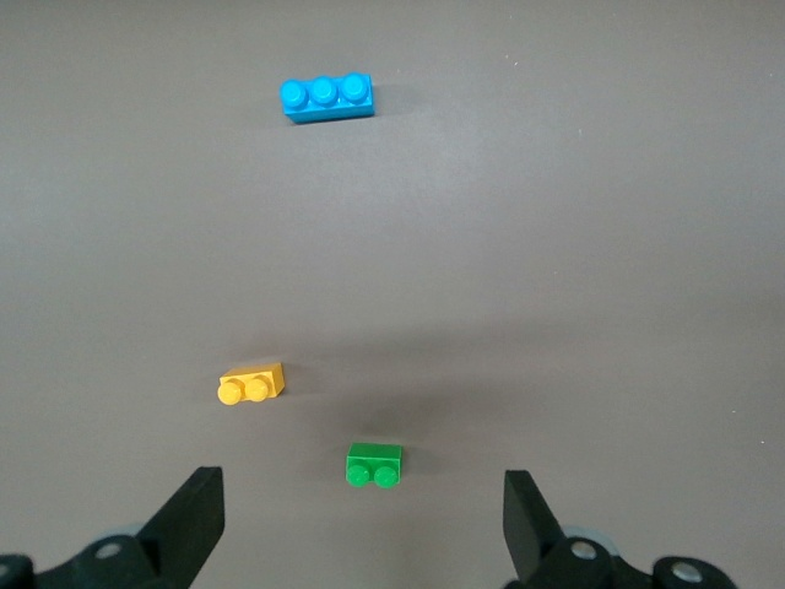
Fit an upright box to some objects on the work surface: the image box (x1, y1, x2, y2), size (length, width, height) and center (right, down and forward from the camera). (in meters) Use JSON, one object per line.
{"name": "blue toy brick", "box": [280, 74, 375, 124], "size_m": [0.093, 0.036, 0.049], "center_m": [-0.066, -0.205, 0.507]}
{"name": "yellow toy brick", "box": [217, 363, 285, 405], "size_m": [0.067, 0.034, 0.052], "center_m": [-0.159, 0.100, 0.550]}
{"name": "green toy brick", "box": [346, 443, 402, 488], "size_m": [0.061, 0.032, 0.051], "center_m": [-0.021, 0.199, 0.558]}

